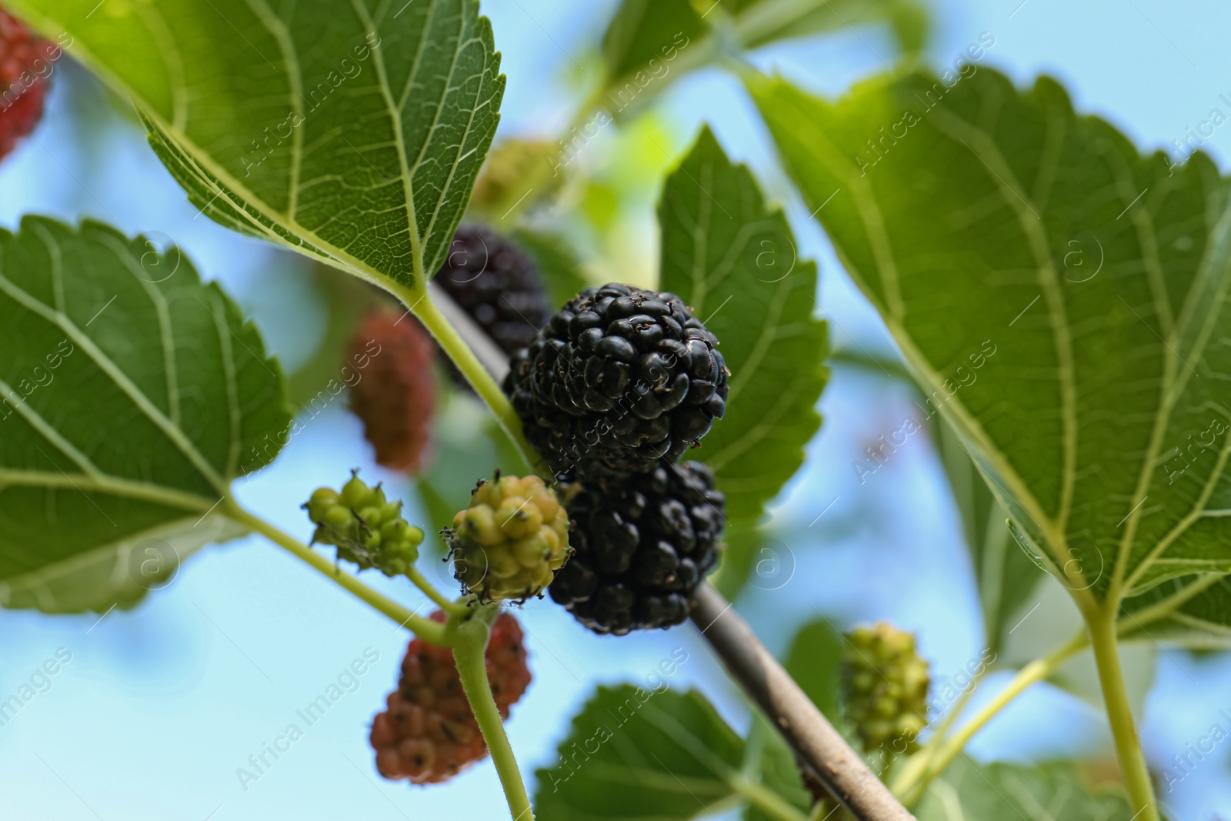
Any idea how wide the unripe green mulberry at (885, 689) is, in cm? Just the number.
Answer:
1.1
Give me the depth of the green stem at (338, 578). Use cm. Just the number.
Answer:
12.2
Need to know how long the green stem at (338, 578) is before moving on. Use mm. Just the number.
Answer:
25
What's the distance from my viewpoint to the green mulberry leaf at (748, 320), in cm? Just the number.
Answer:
14.2
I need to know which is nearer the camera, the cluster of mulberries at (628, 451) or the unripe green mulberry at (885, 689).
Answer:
cluster of mulberries
